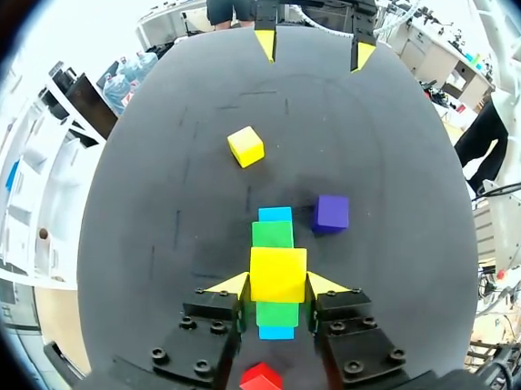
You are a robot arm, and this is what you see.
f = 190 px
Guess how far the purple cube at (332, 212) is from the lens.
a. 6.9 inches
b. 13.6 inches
a
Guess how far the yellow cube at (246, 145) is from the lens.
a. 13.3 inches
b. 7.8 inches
b
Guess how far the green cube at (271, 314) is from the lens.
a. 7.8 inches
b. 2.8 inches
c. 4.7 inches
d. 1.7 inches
c
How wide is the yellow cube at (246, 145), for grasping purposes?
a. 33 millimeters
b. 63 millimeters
a
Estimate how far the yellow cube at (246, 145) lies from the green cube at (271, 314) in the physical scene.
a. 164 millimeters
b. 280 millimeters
a
